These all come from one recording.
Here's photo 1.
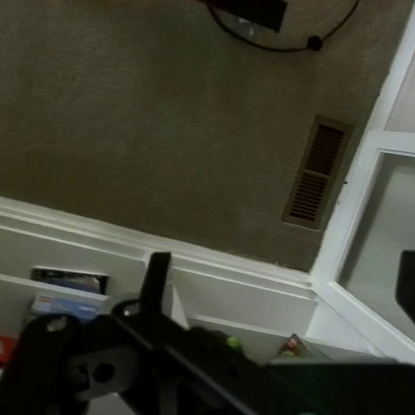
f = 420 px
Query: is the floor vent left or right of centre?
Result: right
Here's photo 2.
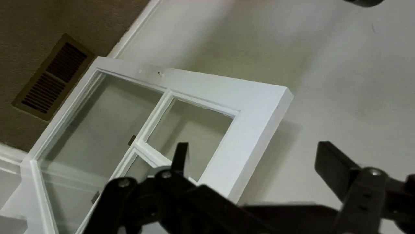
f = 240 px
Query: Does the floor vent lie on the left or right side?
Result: left
